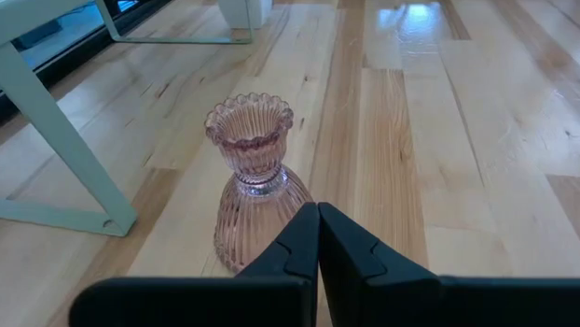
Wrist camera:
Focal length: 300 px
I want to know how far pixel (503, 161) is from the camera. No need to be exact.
23 centimeters
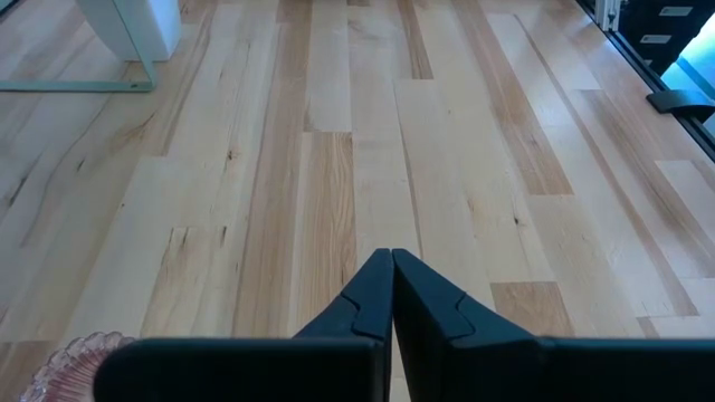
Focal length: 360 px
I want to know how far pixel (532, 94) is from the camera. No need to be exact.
37 centimeters
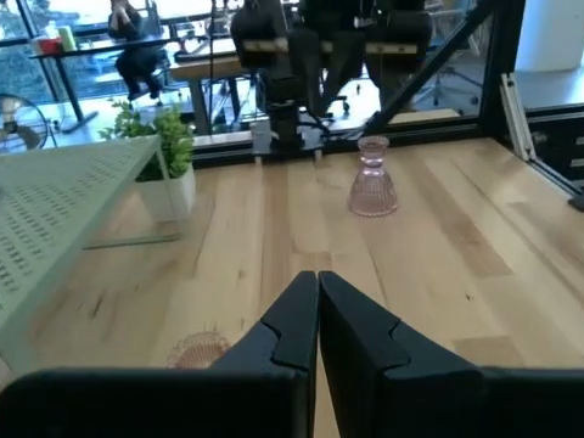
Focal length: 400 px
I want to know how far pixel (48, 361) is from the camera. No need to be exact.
36 centimeters
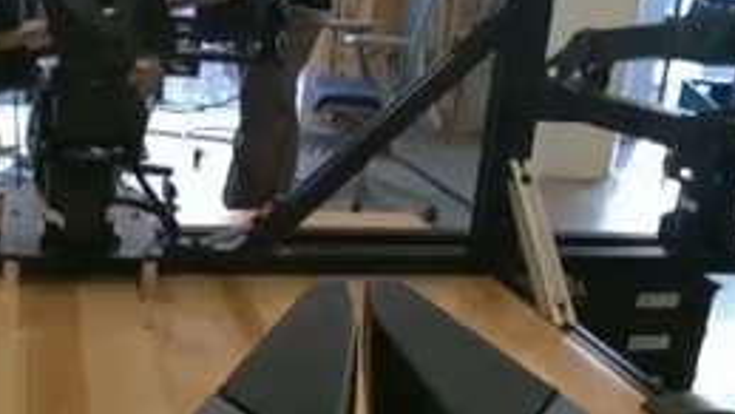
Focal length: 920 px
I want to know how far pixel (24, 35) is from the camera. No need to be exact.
52 centimeters
